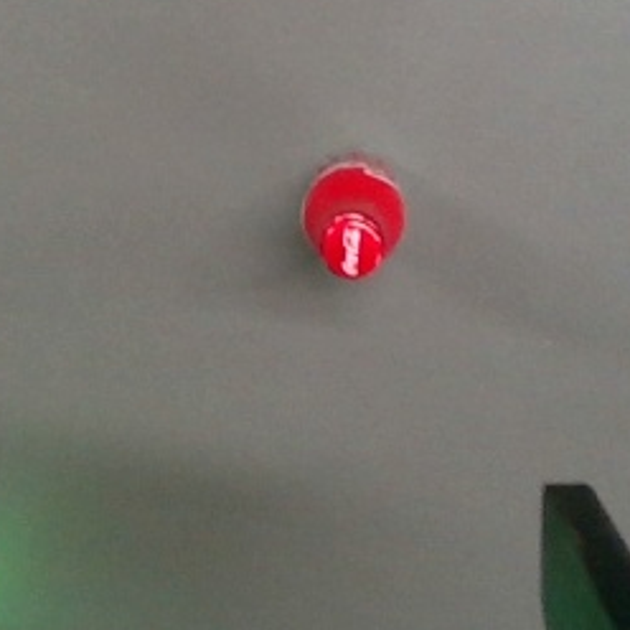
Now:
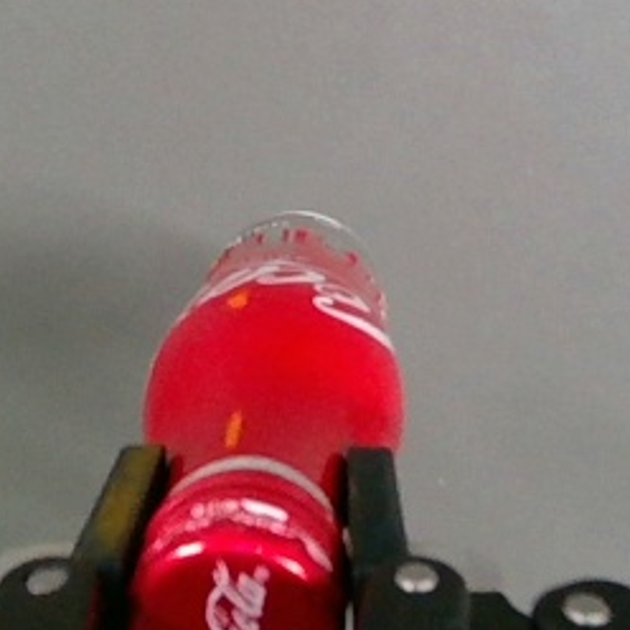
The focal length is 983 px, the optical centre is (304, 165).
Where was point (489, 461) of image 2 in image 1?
[584, 312]
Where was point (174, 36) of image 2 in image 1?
[227, 6]
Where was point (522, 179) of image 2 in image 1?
[549, 55]
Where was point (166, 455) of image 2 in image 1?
on the gripper
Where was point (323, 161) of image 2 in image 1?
[376, 81]
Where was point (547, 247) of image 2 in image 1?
[587, 110]
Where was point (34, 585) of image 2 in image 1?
on the gripper
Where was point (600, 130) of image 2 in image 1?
out of view
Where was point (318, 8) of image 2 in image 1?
out of view
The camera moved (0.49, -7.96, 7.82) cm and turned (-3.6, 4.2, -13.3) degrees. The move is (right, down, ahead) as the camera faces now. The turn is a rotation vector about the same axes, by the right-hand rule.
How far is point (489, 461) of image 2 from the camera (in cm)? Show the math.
Match in image 1: (584, 312)
Lens distortion: small
With the camera's turn undone = (584, 312) rotated by (3.6, -4.2, 13.3) degrees = (473, 299)
Disparity in y = 299 - 461 = -162 px
Pixels from centre = 299 - 165 = 134 px
Depth = (focal length * move down - pixels from centre * move ahead) / disparity = (983 * (-7.96) - 134 * 7.82) / (-162) = (-7824.68 - 1047.88) / (-162) = -8872.56 / (-162) = 54.8 cm
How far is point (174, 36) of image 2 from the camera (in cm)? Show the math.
Match in image 1: (227, 6)
Lens distortion: small
With the camera's turn undone = (227, 6) rotated by (3.6, -4.2, 13.3) degrees = (200, -81)
Disparity in y = -81 - 36 = -117 px
Pixels from centre = -81 - 165 = -246 px
Depth = (focal length * move down - pixels from centre * move ahead) / disparity = (983 * (-7.96) - (-246) * 7.82) / (-117) = (-7824.68 - (-1923.72)) / (-117) = -5900.96 / (-117) = 50.4 cm
